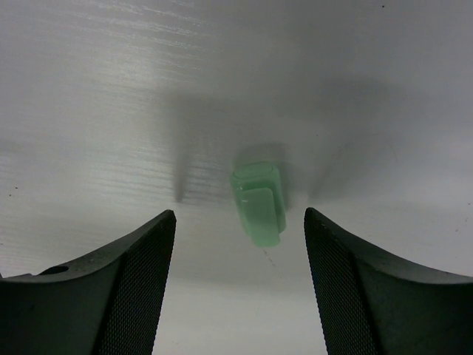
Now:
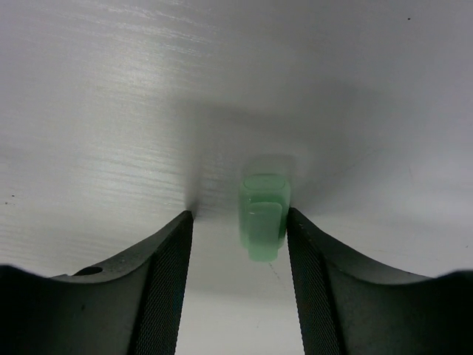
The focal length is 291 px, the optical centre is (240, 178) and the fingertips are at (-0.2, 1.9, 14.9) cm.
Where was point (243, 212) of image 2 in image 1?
[236, 200]
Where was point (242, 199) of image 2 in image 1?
[233, 187]
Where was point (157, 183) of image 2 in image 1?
[152, 173]
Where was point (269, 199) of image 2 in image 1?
[259, 185]
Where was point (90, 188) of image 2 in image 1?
[88, 179]
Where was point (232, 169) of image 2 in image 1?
[224, 158]
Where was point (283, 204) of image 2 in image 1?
[274, 189]
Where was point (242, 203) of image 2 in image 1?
[234, 192]
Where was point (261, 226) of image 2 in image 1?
[255, 213]
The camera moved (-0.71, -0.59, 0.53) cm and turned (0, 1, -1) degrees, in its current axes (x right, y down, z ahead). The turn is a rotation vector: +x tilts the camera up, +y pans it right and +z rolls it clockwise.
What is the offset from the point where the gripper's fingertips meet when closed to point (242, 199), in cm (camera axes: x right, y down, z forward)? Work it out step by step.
Same point in image 1: (233, 187)
Lens distortion: small
With the camera's turn undone = (233, 187) rotated by (0, -1, 1) degrees = (228, 187)
Shift in x = 228 − 242 = -14 px
Pixels from centre = 228 − 240 = -12 px
Depth = (focal length × move right − pixels from centre × move ahead) ÷ shift = (291 × (-0.71) − (-12) × 0.53) ÷ (-14) = (-206.61 − (-6.36)) ÷ (-14) = -200.25 ÷ (-14) = 14.3 cm
Right of the camera = (x − centre x) × depth ÷ focal length = (242 − 240) × 14.3 ÷ 291 = 0.1 cm
Down from the camera = (y − centre y) × depth ÷ focal length = (199 − 178) × 14.3 ÷ 291 = 1.0 cm
From the fingertips = (right, down, depth) − fingertips = (0.1, 1.0, 14.3) − (-0.2, 1.9, 14.9) = (0.3, -0.9, -0.6) cm
Between the fingers? yes
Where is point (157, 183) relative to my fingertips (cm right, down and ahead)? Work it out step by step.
Same point in image 1: (152, 173)
Lens distortion: small
With the camera's turn undone = (152, 173) rotated by (0, -1, 1) degrees = (147, 171)
Shift in y = 171 − 183 = -12 px
Pixels from centre = 171 − 178 = -7 px
Depth = (focal length × move down − pixels from centre × move ahead) ÷ shift = (291 × (-0.59) − (-7) × 0.53) ÷ (-12) = (-171.69 − (-3.71)) ÷ (-12) = -167.98 ÷ (-12) = 14.0 cm
Right of the camera = (x − centre x) × depth ÷ focal length = (157 − 240) × 14.0 ÷ 291 = -4.0 cm
Down from the camera = (y − centre y) × depth ÷ focal length = (183 − 178) × 14.0 ÷ 291 = 0.2 cm
From the fingertips = (right, down, depth) − fingertips = (-4.0, 0.2, 14.0) − (-0.2, 1.9, 14.9) = (-3.8, -1.7, -0.9) cm
Between the fingers? maybe
